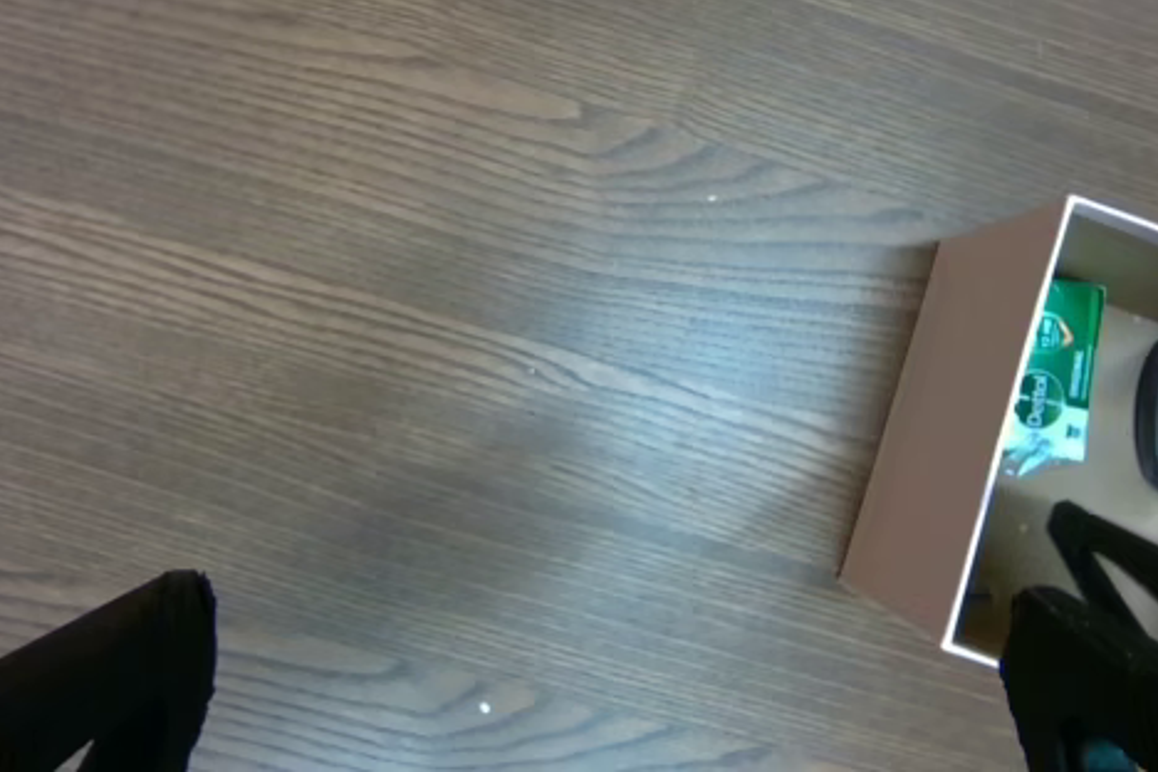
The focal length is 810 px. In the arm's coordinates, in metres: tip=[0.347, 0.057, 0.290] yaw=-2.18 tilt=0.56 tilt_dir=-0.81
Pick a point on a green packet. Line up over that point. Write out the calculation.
Green packet: at (1045, 424)
Going straight down, the gripper lands at: (537, 453)
Error right in the picture ≈ 0.244 m
Error up in the picture ≈ 0.015 m
Picture right, in the arm's axes = (cos(yaw), sin(yaw)) = (cos(-2.18), sin(-2.18)) = (-0.572, -0.820)
Picture up, in the arm's axes = (-sin(yaw), cos(yaw)) = (0.820, -0.572)
Move = error right × picture right + error up × picture up = 0.244 × (-0.572, -0.820) + 0.015 × (0.820, -0.572) = (-0.127, -0.209) m
Target = tip + move = (0.347, 0.057) + (-0.127, -0.209) = (0.220, -0.152) m
Distance to move = √((-0.127)² + (-0.209)²) = 0.245 m
Already lined up (within 0.02 m)? 0.245 ≥ 0.02, so no
